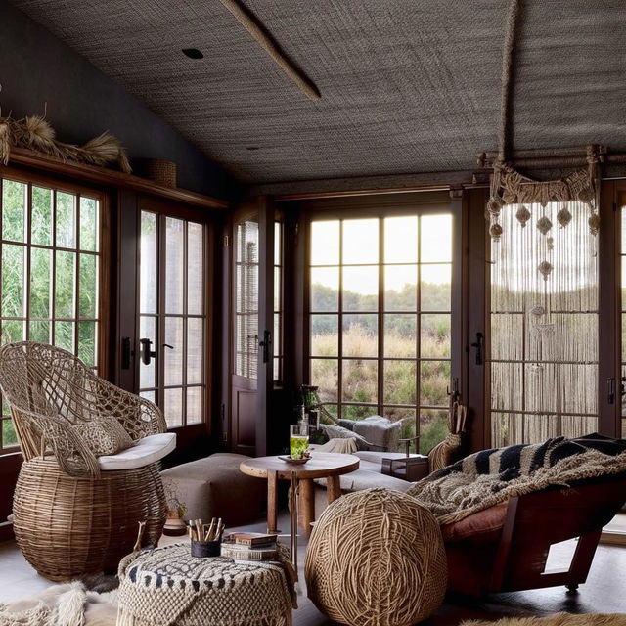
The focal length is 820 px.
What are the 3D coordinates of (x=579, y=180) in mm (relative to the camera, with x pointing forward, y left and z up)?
(5027, -1640, 816)

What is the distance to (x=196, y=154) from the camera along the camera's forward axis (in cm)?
568

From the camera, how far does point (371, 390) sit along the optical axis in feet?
19.8

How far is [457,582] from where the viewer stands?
11.2ft

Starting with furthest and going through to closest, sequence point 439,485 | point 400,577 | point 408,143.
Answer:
1. point 408,143
2. point 439,485
3. point 400,577

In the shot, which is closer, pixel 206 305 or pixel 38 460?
pixel 38 460

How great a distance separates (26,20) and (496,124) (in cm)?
269

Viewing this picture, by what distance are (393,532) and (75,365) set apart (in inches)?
83.2

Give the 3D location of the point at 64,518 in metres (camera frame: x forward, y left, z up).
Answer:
(3.66, 1.12, -0.92)

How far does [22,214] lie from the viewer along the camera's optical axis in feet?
14.4

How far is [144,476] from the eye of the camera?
393cm

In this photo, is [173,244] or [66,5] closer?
[66,5]

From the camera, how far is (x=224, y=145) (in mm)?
5551

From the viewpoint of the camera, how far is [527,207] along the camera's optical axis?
17.0ft

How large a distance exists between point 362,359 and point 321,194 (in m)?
1.24

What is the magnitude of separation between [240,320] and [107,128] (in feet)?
5.42

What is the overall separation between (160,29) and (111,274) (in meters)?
1.48

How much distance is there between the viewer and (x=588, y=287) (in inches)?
198

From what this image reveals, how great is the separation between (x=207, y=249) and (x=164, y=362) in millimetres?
934

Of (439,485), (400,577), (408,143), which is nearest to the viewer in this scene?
(400,577)

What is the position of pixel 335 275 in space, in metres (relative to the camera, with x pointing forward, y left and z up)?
(6.08, -0.16, 0.28)

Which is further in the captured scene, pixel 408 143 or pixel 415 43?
pixel 408 143

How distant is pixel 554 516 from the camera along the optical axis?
127 inches
